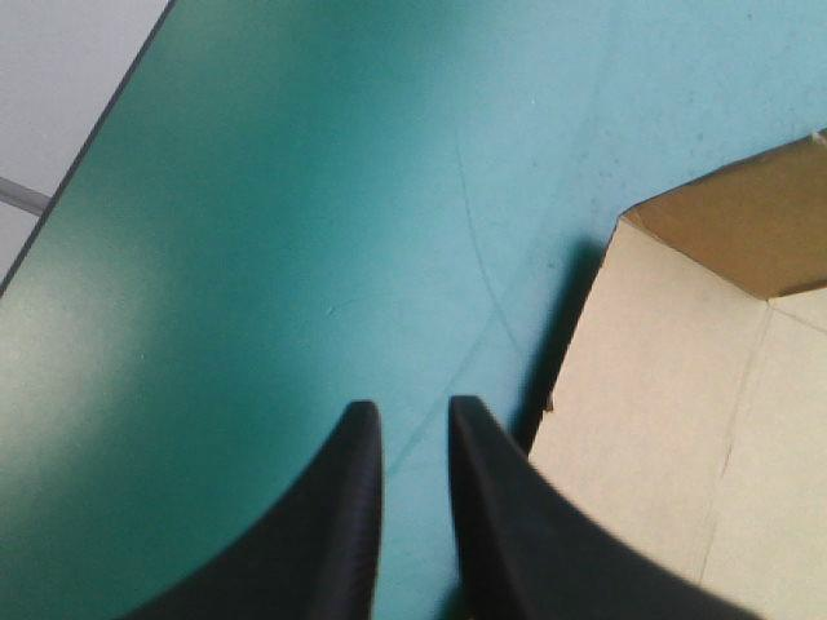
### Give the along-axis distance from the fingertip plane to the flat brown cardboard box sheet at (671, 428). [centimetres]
16.0 centimeters.

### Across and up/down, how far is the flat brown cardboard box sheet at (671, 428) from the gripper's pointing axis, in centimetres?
Right by 12.6 centimeters and down by 10.4 centimeters.

